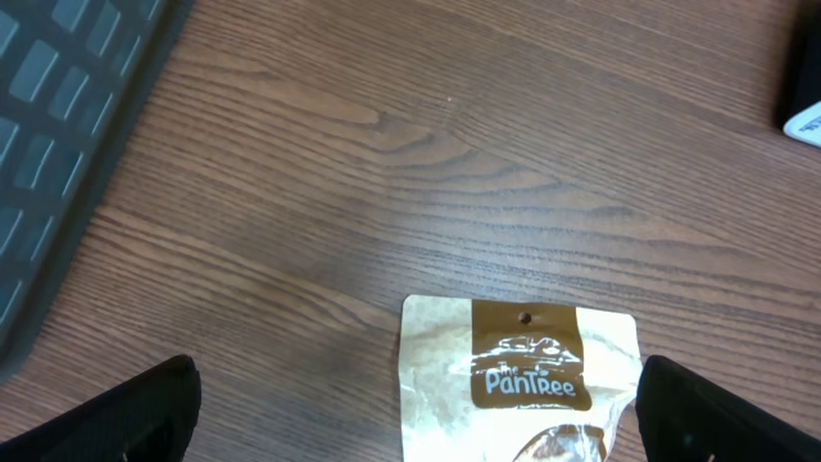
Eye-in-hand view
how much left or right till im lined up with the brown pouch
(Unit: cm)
right by 6.5
